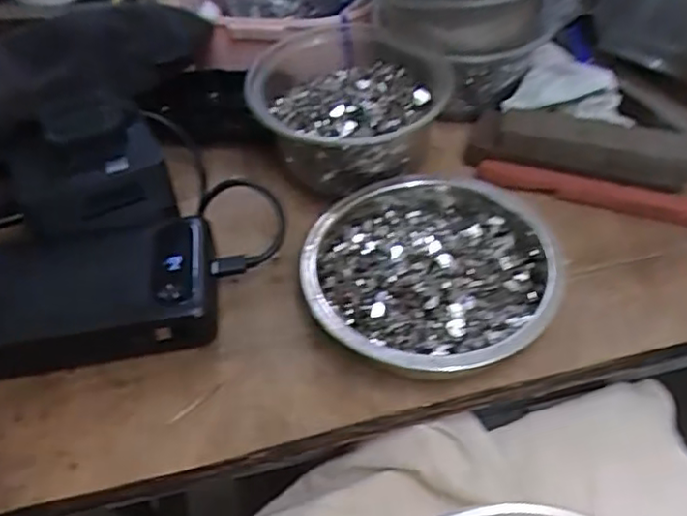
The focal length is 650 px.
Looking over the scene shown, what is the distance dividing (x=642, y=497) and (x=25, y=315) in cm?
29.8

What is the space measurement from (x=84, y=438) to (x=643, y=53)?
393 mm

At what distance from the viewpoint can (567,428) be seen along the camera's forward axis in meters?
0.316

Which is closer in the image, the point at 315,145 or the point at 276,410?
the point at 276,410

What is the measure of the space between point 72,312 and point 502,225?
0.741ft

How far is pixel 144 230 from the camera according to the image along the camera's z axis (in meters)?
0.346

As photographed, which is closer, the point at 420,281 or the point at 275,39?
the point at 420,281

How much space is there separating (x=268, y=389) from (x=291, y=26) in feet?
0.846

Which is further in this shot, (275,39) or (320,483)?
(275,39)

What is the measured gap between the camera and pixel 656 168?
363 mm

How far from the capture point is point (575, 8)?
0.455 meters

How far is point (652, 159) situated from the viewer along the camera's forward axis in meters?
0.364

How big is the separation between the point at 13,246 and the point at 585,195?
1.036 ft

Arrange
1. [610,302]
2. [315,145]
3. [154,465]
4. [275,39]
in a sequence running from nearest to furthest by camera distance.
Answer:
[154,465] → [610,302] → [315,145] → [275,39]

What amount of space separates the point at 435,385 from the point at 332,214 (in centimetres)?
11.2

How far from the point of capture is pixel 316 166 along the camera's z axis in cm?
36.3

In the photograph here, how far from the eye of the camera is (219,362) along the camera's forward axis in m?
0.317

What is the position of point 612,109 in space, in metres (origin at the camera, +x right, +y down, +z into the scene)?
(0.159, -0.088, 0.380)

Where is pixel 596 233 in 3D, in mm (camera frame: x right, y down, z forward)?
(139, -13, 353)

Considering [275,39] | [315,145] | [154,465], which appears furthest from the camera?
[275,39]

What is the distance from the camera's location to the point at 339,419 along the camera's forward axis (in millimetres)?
290

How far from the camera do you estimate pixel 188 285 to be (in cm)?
32.2

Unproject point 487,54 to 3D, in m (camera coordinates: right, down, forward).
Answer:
(0.085, -0.120, 0.380)
